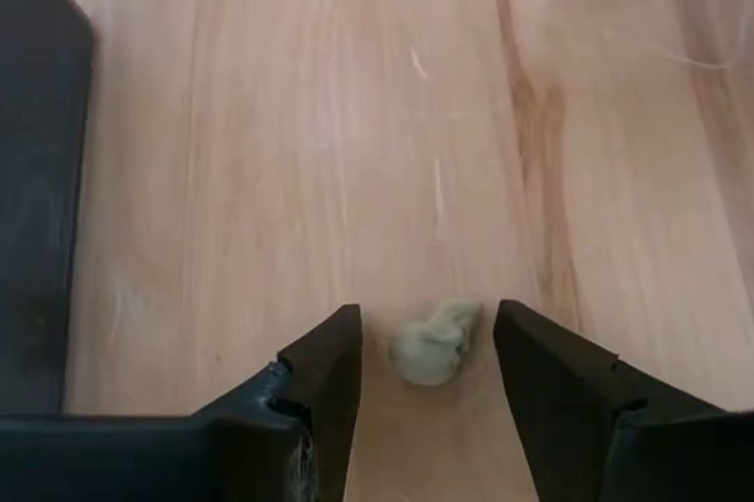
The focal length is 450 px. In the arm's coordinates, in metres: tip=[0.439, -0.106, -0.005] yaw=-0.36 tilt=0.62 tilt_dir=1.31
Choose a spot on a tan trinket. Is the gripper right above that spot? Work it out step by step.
Tan trinket: pixel (432, 347)
Spot straight below the gripper: (425, 334)
Offset right in the picture ~ 0.001 m
Offset up in the picture ~ -0.004 m
Picture right, in the arm's axes = (cos(yaw), sin(yaw)) = (cos(-0.36), sin(-0.36)) = (0.936, -0.352)
Picture up, in the arm's axes = (-sin(yaw), cos(yaw)) = (0.352, 0.936)
Move = offset right * picture right + offset up * picture up = 0.001 * (0.936, -0.352) + (-0.004) * (0.352, 0.936) = (0.000, -0.004) m
Goal = tip + move = (0.439, -0.106) + (0.000, -0.004) = (0.439, -0.110) m
Length of the move = sqrt(0.000**2 + (-0.004)**2) = 0.004 m
Lined up (within 0.02 m)? 0.004 < 0.02, so yes
